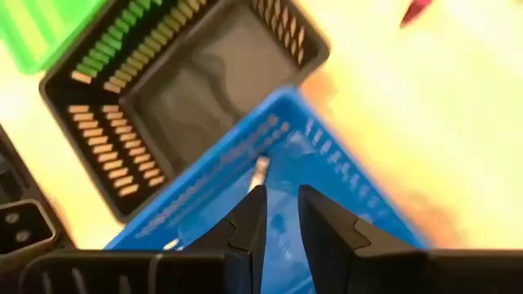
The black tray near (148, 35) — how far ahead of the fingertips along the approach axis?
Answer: approx. 10.4 cm
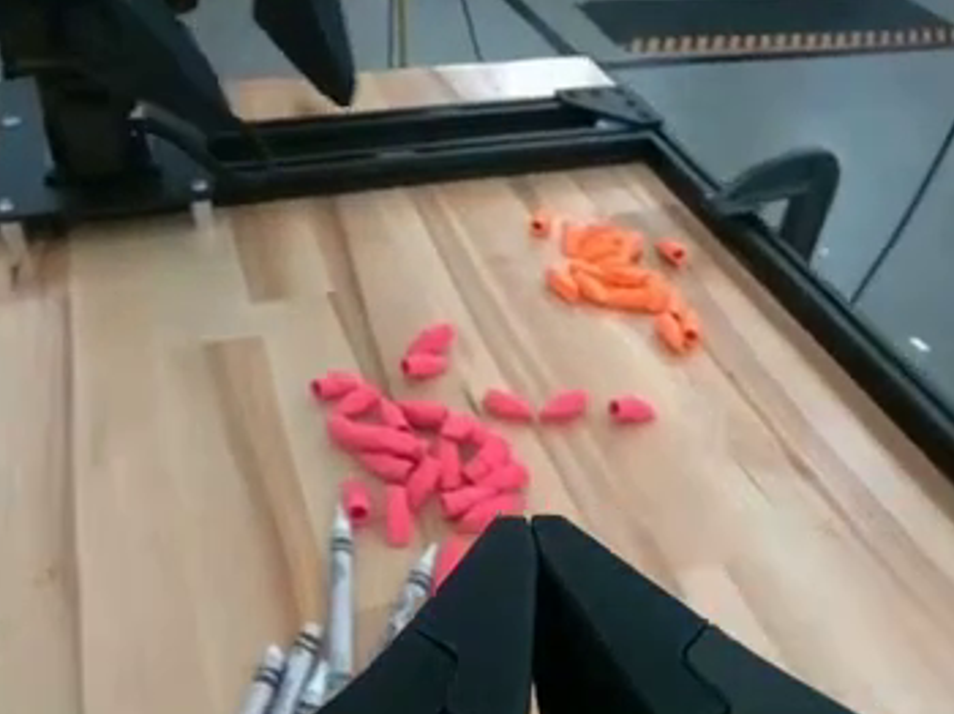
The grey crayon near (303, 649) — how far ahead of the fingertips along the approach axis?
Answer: approx. 17.3 cm
